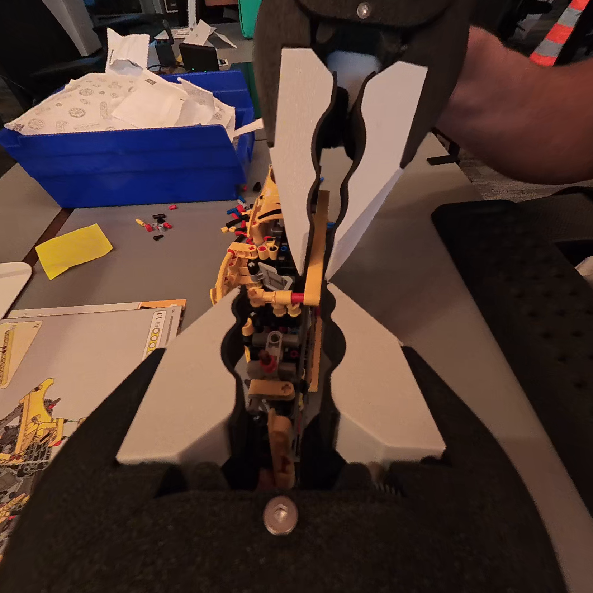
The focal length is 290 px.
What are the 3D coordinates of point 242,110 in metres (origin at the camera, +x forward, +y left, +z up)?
(0.508, 0.093, 0.312)

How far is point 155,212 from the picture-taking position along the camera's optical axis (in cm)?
41.3

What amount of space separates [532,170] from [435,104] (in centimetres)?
24.5

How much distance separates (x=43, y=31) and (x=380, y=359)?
1590 mm

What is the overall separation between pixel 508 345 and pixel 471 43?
0.767 ft

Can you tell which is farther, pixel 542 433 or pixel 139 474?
pixel 542 433

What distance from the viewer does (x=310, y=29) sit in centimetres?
13.7

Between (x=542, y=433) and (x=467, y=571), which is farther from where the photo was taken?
(x=542, y=433)

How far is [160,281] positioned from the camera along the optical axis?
32.5cm

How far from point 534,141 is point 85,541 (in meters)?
0.39

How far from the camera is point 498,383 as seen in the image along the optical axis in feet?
0.78

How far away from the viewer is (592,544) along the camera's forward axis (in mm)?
170

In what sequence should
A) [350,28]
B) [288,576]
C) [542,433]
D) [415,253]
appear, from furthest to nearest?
[415,253], [542,433], [350,28], [288,576]

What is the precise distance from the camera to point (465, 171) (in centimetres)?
177.7

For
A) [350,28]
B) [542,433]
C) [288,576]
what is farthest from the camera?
[542,433]

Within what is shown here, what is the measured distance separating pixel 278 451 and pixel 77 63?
113.9 cm

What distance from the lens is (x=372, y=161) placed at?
140mm

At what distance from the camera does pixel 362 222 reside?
0.15m

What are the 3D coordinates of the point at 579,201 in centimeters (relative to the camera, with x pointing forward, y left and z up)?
(42.1, -38.9, 13.0)

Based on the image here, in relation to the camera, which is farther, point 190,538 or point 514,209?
point 514,209

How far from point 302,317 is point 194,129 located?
0.977 feet

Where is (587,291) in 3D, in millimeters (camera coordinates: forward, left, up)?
(271, -263, 4)

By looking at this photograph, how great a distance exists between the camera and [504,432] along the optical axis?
0.697 ft
